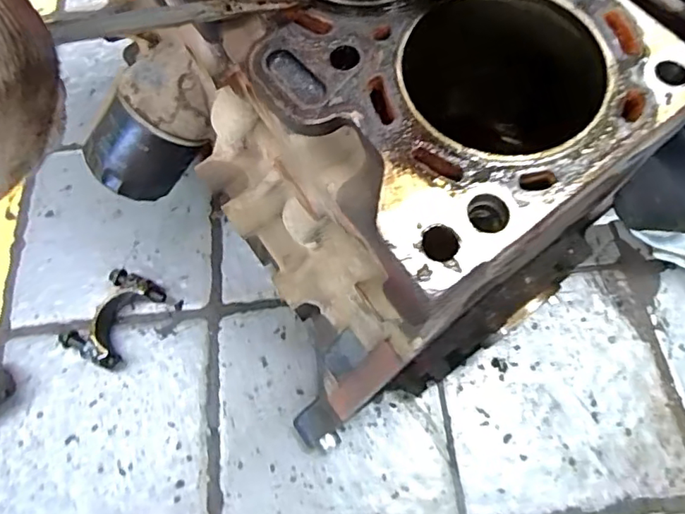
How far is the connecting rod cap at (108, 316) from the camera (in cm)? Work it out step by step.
Endpoints: (146, 277), (82, 358)
Real size ≈ 7.3 cm
Apparent size = √((146 - 82)² + (358 - 277)²) = 103 px
Focal length ≈ 550 px
Distance from the camera = focal length × real size / apparent size = 550 × 7.3 / 103 = 39.0 cm
